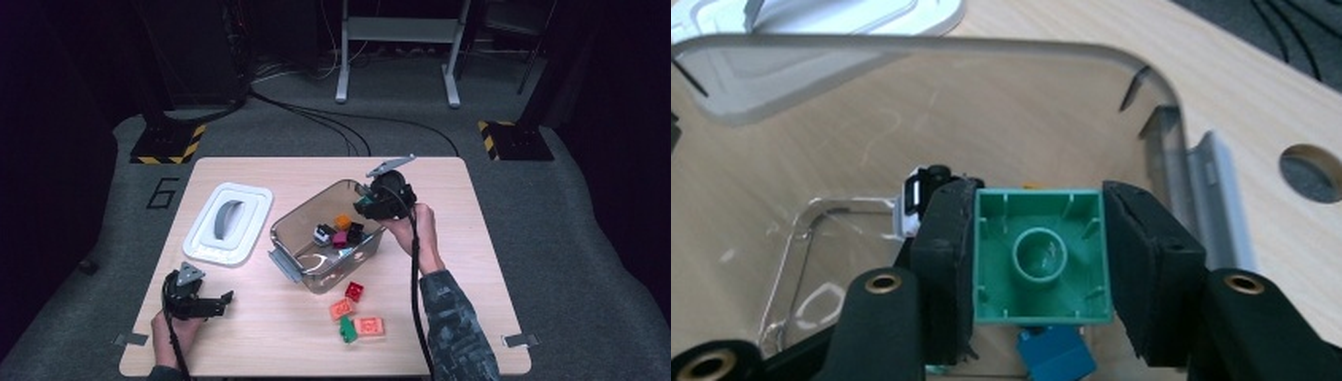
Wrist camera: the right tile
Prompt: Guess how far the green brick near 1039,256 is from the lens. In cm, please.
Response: Roughly 9.9 centimeters.

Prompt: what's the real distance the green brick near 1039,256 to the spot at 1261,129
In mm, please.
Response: Approximately 301 millimeters.

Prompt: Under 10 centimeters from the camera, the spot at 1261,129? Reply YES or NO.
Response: NO.

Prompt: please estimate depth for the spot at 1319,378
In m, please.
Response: Approximately 0.050 meters.

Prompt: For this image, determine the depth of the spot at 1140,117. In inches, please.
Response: 7.2 inches.

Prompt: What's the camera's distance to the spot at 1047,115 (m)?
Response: Maybe 0.225 meters.

